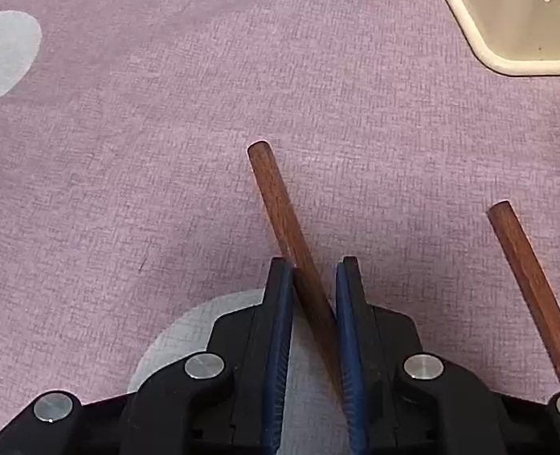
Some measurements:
The depth of the pink dotted tablecloth at (x=153, y=108) is 6.5 inches.
From the pink dotted tablecloth at (x=153, y=108) to the brown wooden chopstick at (x=282, y=204) it is 2.4 inches.
Along the camera's viewing axis, the brown wooden chopstick at (x=282, y=204) is 5.7 inches out.
The distance from the camera to the spot at pixel (x=62, y=235) is 5.5 inches.
The distance of the spot at pixel (x=473, y=106) from the spot at pixel (x=301, y=377) is about 4.4 inches.
